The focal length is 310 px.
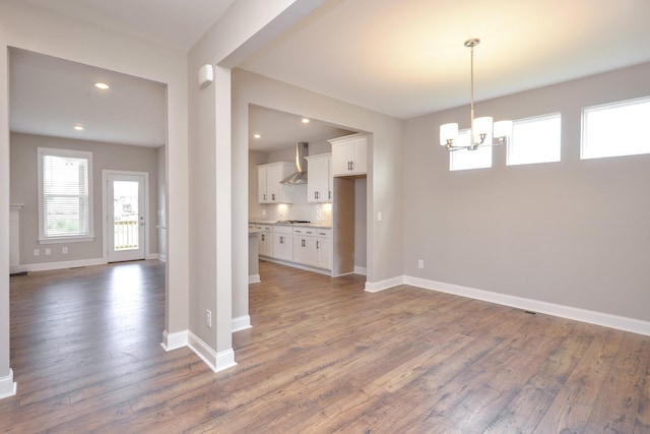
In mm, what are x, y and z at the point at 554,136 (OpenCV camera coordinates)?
(2772, -971, 3795)

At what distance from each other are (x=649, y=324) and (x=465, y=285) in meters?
1.86

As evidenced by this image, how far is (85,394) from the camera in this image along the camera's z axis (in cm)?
214

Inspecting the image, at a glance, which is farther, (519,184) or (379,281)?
(379,281)

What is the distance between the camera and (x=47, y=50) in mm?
2252

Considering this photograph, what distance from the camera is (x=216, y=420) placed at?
6.22 feet

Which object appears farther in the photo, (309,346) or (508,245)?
(508,245)

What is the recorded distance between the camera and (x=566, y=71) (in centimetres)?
335

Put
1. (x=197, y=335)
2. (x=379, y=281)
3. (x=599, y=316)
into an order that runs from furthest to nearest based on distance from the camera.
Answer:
(x=379, y=281), (x=599, y=316), (x=197, y=335)

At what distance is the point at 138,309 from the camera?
3.92 m

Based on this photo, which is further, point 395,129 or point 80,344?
point 395,129

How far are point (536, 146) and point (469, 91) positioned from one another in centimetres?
108

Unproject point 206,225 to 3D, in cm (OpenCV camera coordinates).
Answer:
(-98, 7, 260)

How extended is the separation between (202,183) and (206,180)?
0.28 ft

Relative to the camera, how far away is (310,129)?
5.78 metres

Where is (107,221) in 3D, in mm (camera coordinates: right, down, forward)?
(-4924, 92, 7086)

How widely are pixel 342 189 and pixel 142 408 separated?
446 centimetres

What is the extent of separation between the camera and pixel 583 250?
11.7ft

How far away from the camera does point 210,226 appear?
2.54 m

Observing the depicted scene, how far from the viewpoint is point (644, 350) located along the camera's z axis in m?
2.83

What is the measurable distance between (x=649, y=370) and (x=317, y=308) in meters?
3.06

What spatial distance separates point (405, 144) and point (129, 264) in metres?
6.36

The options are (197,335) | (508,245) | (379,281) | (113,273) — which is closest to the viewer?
(197,335)
